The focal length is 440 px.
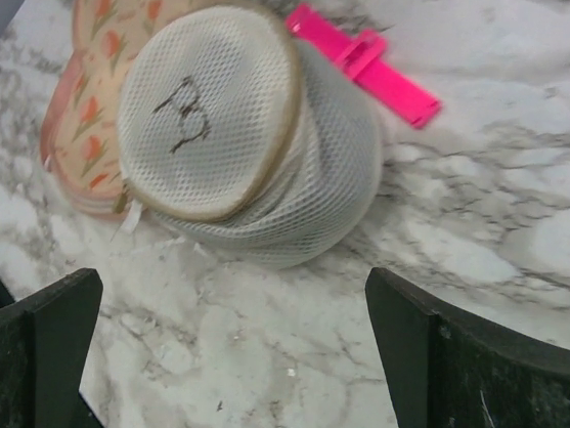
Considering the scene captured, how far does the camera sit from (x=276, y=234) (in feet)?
0.941

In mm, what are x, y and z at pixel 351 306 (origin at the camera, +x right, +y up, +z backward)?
(47, -67, -324)

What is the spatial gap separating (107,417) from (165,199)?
21.0cm

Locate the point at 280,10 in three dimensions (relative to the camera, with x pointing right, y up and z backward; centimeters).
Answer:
(-0.5, 19.2, -42.1)

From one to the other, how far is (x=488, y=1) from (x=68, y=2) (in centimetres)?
49.6

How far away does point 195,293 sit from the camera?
373 mm

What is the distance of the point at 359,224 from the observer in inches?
13.30

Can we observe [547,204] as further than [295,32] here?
No

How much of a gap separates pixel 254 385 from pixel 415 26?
31.0 cm

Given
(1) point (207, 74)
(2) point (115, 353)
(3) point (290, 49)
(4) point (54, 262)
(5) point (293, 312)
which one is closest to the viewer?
(3) point (290, 49)

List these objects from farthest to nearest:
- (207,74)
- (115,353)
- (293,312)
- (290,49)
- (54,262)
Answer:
(54,262) > (115,353) > (293,312) > (207,74) > (290,49)

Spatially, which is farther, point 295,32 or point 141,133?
point 295,32

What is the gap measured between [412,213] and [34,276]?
38.6 centimetres

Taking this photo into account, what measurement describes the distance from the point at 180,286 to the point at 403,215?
0.638 feet

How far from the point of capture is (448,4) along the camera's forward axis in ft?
1.178

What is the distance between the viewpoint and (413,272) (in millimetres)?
315

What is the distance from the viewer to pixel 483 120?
32.5cm

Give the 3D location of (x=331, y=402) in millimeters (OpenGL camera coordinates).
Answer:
(32, -132, -311)

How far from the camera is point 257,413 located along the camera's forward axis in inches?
12.91

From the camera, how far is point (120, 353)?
386mm

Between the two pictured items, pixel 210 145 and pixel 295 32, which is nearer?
pixel 210 145

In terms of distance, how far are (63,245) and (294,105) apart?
0.311 m

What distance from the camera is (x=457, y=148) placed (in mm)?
326
